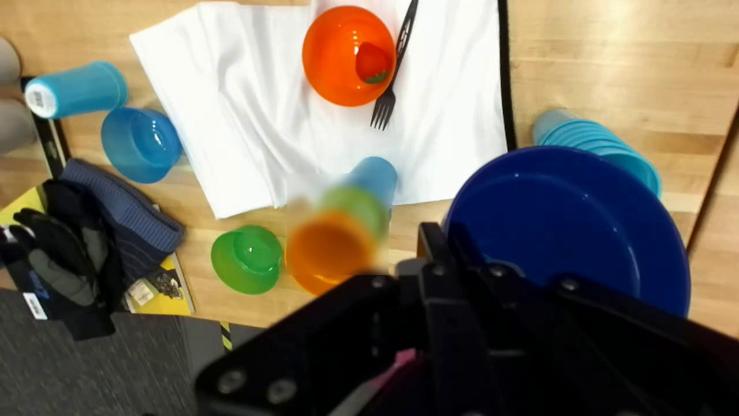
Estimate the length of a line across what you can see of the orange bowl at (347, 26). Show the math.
Physical size ≈ 11.6 cm
Opposite edges: (302, 56), (395, 56)
Size in the image = 395 − 302 = 93 px
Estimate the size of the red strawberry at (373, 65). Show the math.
Physical size ≈ 4.6 cm
Opposite edges: (373, 44), (373, 83)
Size in the image = 83 − 44 = 39 px
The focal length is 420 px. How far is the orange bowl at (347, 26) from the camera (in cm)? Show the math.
Distance from the camera = focal length × physical size / size in the image = 420 × 11.6 / 93 = 52.4 cm
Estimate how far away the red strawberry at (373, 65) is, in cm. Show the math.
Distance from the camera = focal length × physical size / size in the image = 420 × 4.6 / 39 = 49.5 cm
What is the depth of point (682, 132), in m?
0.522
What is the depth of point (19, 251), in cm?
72.4
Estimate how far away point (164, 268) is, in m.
0.756
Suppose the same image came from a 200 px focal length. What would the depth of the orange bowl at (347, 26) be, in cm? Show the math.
Distance from the camera = focal length × physical size / size in the image = 200 × 11.6 / 93 = 24.9 cm
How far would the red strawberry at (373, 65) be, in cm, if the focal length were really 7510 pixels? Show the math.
Distance from the camera = focal length × physical size / size in the image = 7510 × 4.6 / 39 = 885.8 cm
